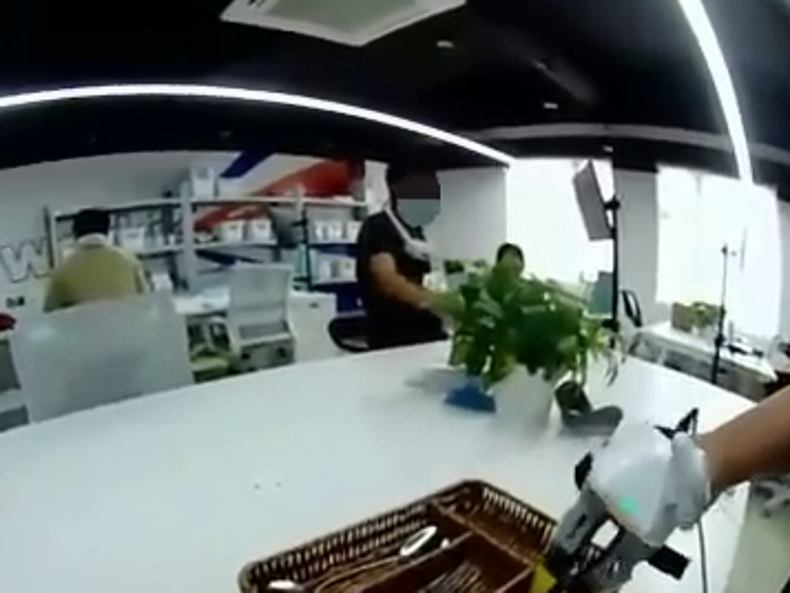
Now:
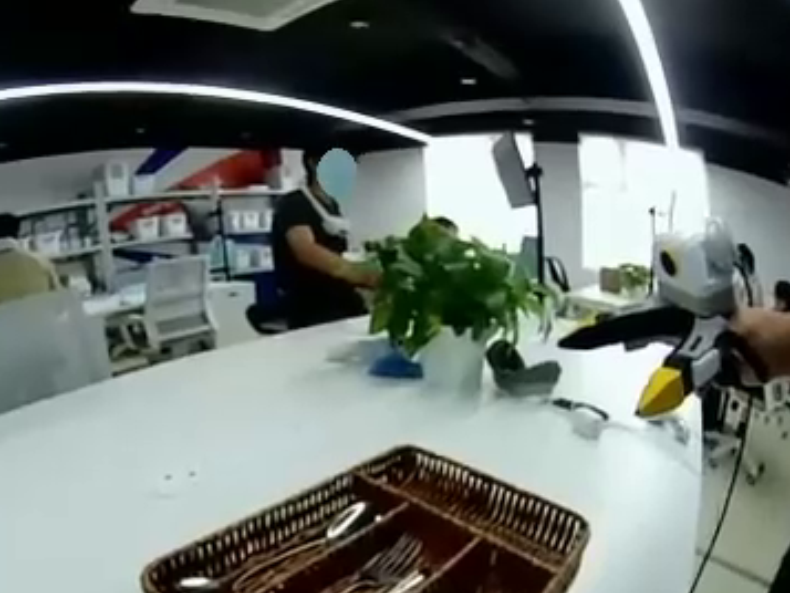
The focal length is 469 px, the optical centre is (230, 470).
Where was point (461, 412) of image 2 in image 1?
[528, 447]
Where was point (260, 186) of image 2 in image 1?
[344, 198]
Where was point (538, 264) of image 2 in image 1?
[613, 298]
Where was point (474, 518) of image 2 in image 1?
[528, 551]
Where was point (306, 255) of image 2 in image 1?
[390, 286]
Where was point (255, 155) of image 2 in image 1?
[339, 166]
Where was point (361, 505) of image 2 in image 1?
[431, 529]
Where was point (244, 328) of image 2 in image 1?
[325, 341]
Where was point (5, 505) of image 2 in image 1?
[101, 498]
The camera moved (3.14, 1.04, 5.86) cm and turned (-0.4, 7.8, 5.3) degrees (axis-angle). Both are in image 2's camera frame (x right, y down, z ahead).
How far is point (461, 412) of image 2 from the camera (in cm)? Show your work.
Same point in image 1: (528, 447)
Lens distortion: too large to triangulate
Depth: about 73.6 cm
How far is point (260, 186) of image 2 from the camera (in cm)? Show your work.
Same point in image 1: (344, 198)
Lens distortion: too large to triangulate
Depth: about 505.5 cm
